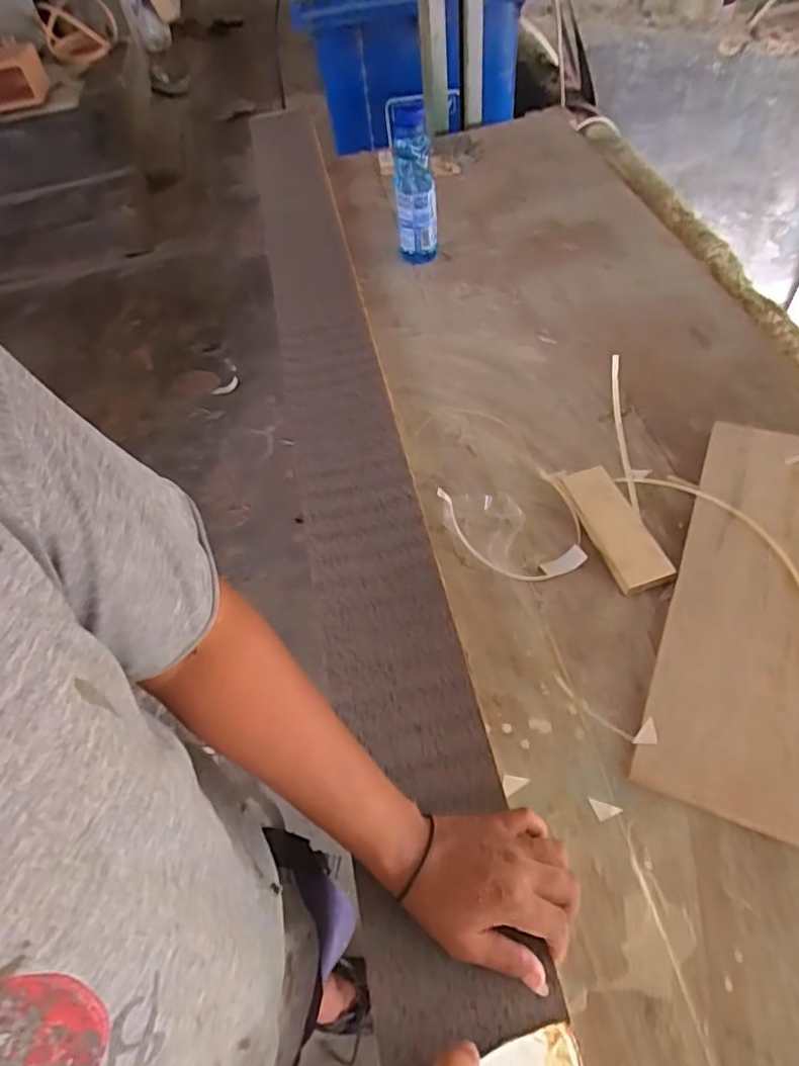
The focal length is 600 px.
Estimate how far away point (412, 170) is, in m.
0.872
